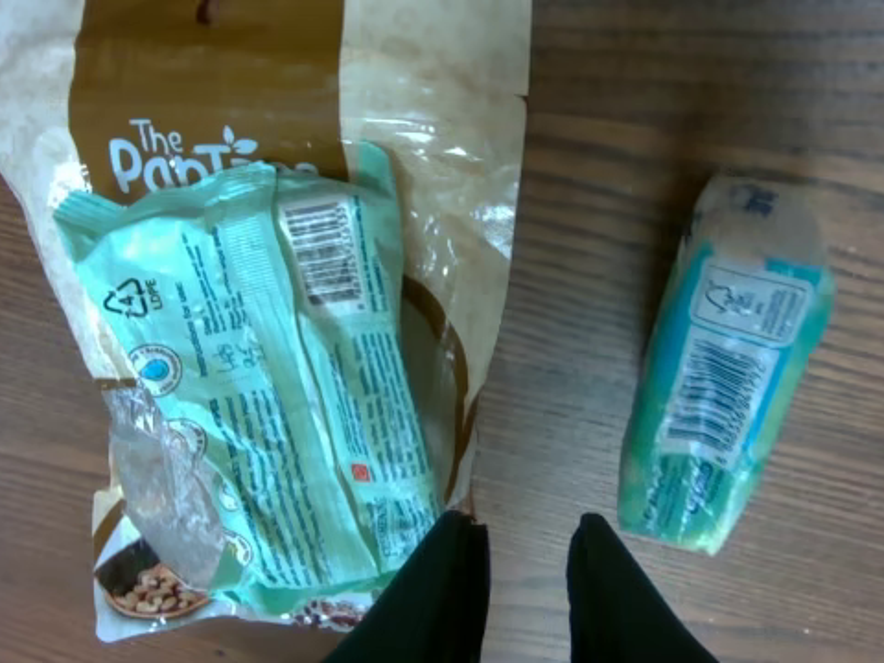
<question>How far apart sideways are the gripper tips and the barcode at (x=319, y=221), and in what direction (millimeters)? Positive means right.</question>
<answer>-45</answer>
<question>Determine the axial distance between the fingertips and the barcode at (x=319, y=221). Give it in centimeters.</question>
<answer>6.6</answer>
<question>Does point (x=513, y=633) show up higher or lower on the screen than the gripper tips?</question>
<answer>lower</answer>
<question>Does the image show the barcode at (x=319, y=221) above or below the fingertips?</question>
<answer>above</answer>
